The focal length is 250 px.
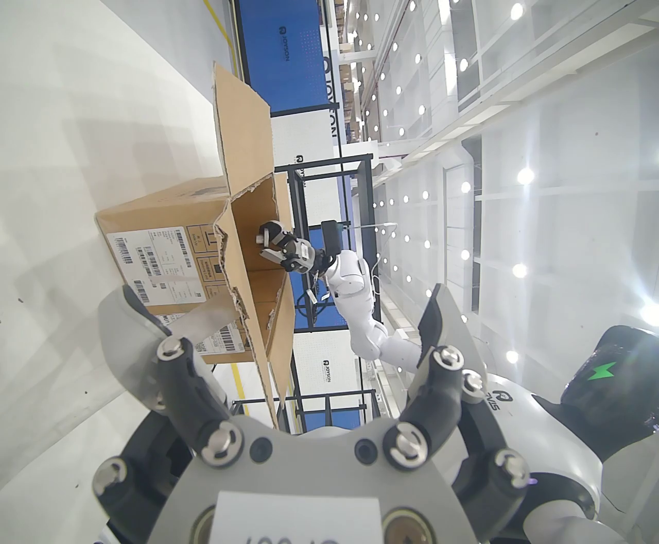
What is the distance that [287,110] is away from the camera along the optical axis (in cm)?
295.6

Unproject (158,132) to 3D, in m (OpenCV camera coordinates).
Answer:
(-0.256, -0.237, 0.390)

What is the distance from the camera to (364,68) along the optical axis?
598.6cm

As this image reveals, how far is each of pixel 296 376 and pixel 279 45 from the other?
4317 millimetres

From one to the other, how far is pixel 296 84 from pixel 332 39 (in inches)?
27.18

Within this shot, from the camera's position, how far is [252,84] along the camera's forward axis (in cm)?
290.3

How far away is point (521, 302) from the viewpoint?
410.1 cm

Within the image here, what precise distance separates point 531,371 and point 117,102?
568.4cm

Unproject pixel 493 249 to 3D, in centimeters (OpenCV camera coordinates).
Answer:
(334.0, -50.3, 449.5)

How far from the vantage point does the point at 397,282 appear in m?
7.240

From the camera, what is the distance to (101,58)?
0.274m

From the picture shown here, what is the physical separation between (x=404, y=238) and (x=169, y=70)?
7.002 meters

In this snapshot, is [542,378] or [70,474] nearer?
[70,474]

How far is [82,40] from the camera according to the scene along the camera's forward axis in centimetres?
24.4

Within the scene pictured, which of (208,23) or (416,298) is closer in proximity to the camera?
(208,23)

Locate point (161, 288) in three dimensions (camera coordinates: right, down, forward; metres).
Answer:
(-0.182, 0.015, 0.288)

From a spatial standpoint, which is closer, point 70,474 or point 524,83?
point 70,474

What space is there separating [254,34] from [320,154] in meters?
1.606

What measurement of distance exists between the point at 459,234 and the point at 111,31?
5885 millimetres

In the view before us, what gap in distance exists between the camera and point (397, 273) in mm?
7187

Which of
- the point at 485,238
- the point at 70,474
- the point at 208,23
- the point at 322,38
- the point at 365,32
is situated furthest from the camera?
the point at 365,32

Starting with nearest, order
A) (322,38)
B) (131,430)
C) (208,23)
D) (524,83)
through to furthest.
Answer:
1. (131,430)
2. (208,23)
3. (322,38)
4. (524,83)

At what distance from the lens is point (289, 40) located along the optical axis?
276.6 centimetres
